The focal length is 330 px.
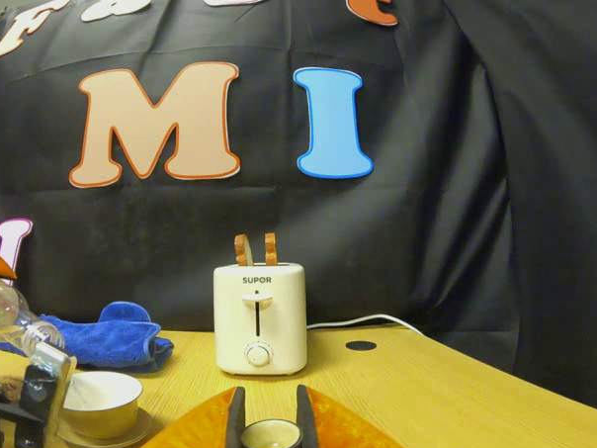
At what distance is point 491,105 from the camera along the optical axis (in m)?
0.663

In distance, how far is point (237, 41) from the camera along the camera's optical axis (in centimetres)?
68.4

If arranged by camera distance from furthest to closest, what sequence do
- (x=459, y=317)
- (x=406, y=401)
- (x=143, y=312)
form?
(x=459, y=317)
(x=143, y=312)
(x=406, y=401)

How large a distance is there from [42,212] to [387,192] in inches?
31.31

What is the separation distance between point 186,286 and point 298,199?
0.325 meters

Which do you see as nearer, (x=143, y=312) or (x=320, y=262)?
(x=143, y=312)

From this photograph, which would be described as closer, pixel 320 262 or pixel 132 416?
pixel 132 416

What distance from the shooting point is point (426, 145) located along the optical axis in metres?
0.668

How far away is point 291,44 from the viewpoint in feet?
2.314

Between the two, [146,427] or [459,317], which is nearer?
[146,427]

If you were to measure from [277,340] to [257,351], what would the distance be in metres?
0.031

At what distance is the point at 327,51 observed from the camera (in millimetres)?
718

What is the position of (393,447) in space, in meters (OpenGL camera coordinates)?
(0.033, -0.079, -0.075)

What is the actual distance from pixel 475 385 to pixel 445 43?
38.10 inches

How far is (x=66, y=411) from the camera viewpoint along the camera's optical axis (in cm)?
15.2

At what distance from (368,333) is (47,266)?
2.469 feet

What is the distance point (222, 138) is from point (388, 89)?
43.4cm

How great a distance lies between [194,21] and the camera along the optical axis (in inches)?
26.66

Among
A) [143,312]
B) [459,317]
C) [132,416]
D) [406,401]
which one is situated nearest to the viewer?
[132,416]

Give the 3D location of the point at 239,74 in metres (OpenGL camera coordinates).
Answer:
(-0.130, 0.404, -0.671)

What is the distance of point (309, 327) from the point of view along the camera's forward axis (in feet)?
2.146

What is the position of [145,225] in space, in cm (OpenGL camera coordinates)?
(-32.4, 0.1, -62.3)

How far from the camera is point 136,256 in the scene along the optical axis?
625 millimetres
